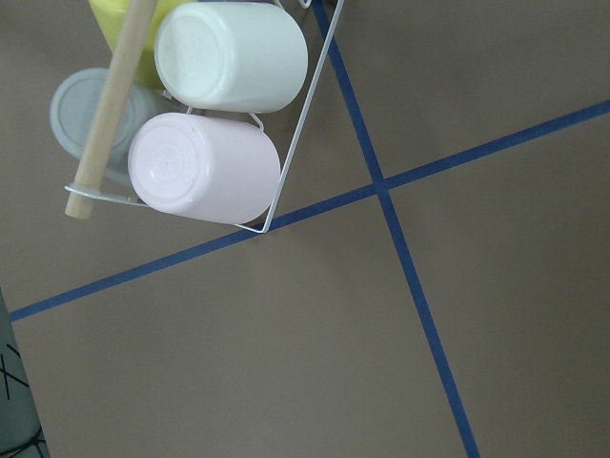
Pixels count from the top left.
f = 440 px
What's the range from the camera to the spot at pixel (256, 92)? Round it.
28 centimeters.

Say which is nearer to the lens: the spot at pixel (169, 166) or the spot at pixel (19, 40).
The spot at pixel (169, 166).

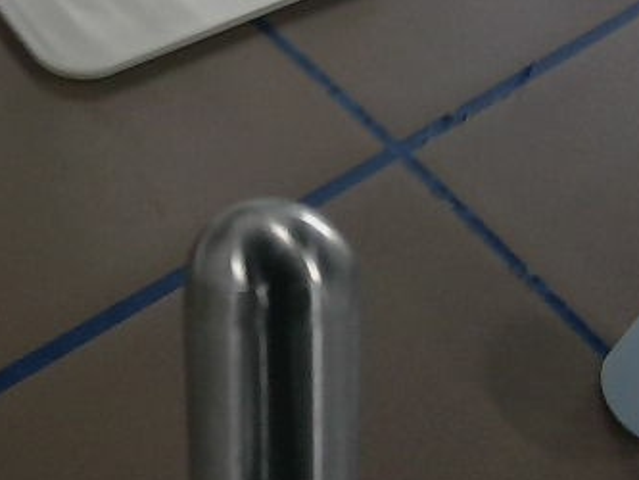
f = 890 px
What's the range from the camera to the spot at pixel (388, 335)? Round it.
47 centimeters.

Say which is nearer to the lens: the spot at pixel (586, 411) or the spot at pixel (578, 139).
The spot at pixel (586, 411).

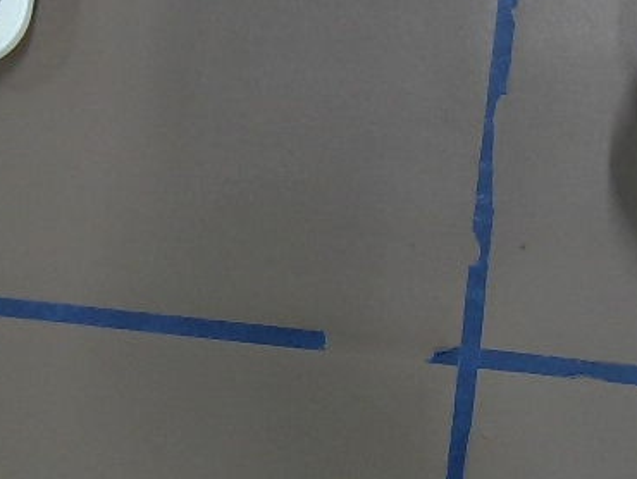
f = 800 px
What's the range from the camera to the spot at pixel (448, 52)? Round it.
40 centimeters.

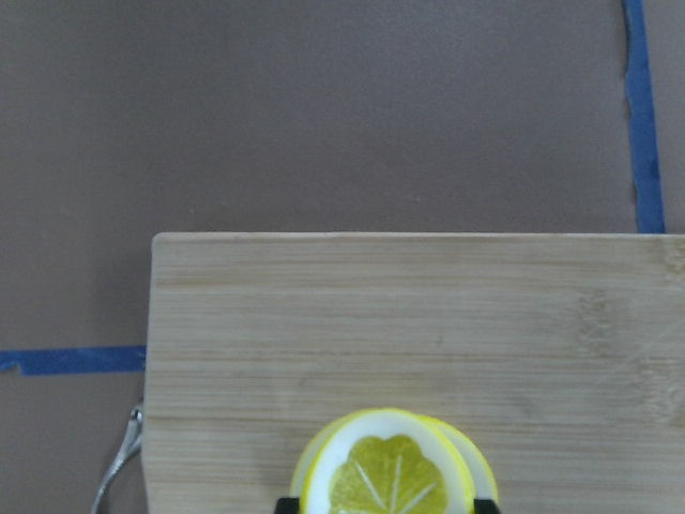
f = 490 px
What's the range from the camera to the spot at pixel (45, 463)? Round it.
19 centimeters.

